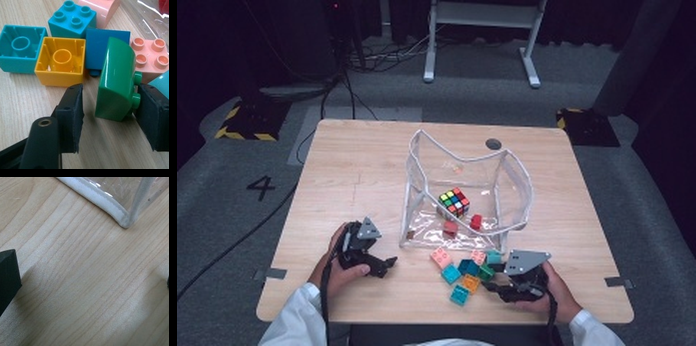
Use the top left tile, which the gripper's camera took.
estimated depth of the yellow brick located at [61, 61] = 117 mm
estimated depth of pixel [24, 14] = 163 mm
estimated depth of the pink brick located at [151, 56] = 111 mm
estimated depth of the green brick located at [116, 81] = 69 mm
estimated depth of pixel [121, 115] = 87 mm
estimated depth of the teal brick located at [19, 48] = 122 mm
